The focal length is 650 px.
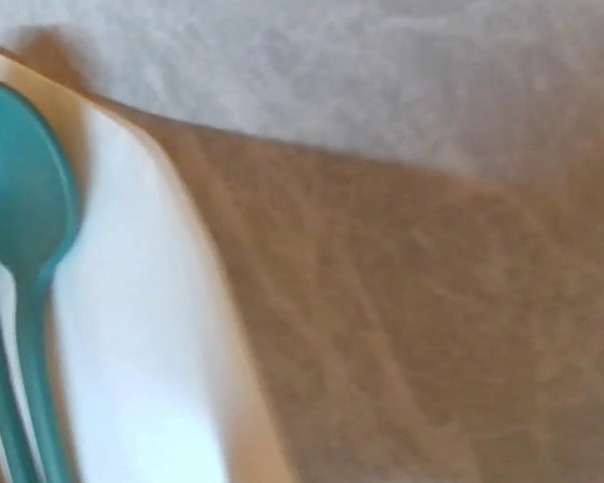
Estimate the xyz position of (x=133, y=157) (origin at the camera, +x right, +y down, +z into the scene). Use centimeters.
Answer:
(-3.2, -1.6, 12.3)

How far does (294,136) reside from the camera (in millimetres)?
112

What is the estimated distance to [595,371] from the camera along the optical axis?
9.6cm

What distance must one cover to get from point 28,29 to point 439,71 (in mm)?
93

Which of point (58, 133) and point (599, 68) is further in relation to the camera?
point (58, 133)

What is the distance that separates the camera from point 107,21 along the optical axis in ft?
0.407

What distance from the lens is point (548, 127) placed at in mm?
95

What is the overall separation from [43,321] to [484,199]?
96 millimetres

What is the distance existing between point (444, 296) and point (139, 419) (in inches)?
2.68

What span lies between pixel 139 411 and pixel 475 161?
3.26 inches

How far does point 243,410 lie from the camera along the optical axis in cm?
12.0

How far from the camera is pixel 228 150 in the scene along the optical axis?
117 millimetres

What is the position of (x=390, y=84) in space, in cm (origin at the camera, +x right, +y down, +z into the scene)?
(1.5, -2.5, 10.4)

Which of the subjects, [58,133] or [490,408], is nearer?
[490,408]

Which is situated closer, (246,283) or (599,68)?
(599,68)

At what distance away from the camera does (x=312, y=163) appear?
111 mm

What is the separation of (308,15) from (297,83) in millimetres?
12

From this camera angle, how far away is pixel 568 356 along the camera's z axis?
9.8 centimetres

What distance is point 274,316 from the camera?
118mm

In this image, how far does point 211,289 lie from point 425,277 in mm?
40

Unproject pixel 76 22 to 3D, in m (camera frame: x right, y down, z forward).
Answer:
(-0.048, -0.047, 0.128)
